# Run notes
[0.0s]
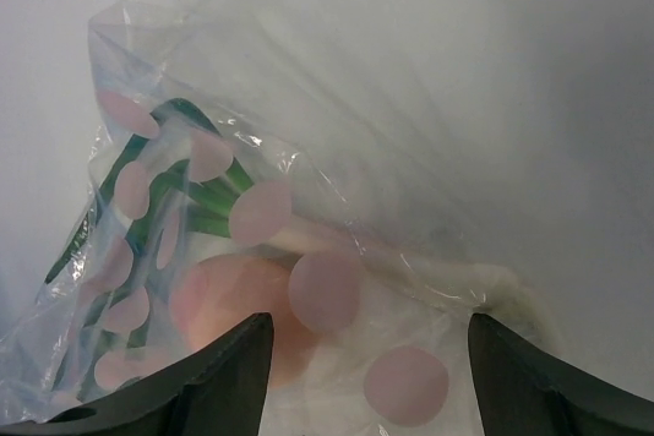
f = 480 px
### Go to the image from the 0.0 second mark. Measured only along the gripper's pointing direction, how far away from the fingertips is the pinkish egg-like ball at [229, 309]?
0.013 m

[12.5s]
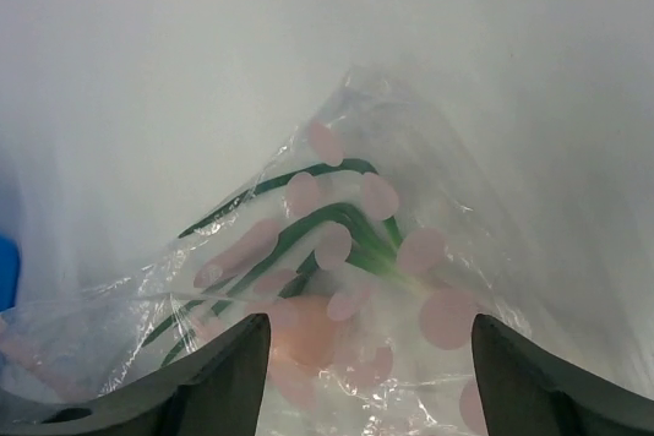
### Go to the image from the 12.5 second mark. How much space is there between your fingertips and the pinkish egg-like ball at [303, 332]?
0.139 m

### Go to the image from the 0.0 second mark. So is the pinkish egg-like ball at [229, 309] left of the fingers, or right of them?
Left

